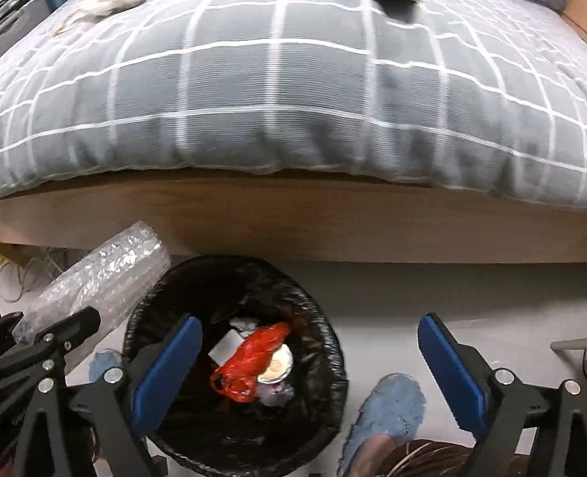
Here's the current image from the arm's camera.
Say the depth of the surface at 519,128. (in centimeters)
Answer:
It's about 12 cm away.
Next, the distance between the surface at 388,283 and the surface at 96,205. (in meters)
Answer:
roughly 0.56 m
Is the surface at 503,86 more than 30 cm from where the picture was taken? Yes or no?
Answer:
no
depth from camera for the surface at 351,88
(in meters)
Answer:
The surface at 351,88 sits about 0.12 m away.
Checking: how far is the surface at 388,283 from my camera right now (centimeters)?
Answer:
Close to 58 cm.
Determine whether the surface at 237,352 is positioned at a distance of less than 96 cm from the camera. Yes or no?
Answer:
yes
